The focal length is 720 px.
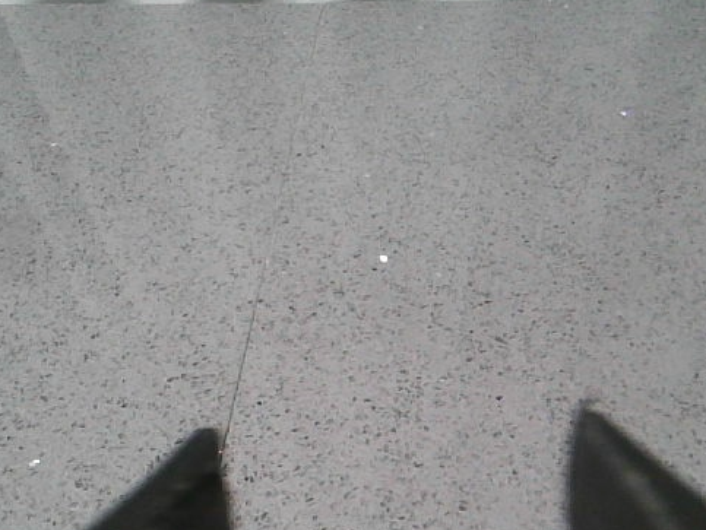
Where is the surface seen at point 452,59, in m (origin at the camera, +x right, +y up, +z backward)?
(0.073, 0.151, -0.530)

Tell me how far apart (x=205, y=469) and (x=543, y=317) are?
0.28m

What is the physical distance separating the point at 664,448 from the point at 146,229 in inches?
11.34

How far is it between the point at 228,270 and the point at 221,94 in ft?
0.58

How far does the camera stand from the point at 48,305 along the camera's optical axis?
375 millimetres

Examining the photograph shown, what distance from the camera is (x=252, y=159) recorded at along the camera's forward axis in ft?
1.49

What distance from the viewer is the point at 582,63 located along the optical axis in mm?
517

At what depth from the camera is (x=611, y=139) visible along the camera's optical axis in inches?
17.72

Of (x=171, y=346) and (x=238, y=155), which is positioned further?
(x=238, y=155)

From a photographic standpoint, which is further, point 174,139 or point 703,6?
point 703,6

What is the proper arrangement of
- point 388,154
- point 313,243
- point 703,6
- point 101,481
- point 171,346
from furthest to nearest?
point 703,6 → point 388,154 → point 313,243 → point 171,346 → point 101,481

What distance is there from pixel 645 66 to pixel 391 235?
0.25 metres

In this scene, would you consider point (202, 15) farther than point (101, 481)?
Yes

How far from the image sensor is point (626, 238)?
1.268ft

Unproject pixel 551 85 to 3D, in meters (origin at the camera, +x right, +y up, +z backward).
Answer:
(0.138, 0.125, -0.498)

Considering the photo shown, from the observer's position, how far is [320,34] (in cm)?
56.4

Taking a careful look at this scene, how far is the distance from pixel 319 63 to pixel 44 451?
0.33 meters

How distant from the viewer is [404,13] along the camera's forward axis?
581 mm

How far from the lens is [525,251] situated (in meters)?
0.38

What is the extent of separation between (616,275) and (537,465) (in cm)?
12.2

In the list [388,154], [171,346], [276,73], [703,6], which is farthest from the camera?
[703,6]

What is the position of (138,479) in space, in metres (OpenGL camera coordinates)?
(-0.088, -0.089, -0.302)

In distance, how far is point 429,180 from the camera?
43.1cm
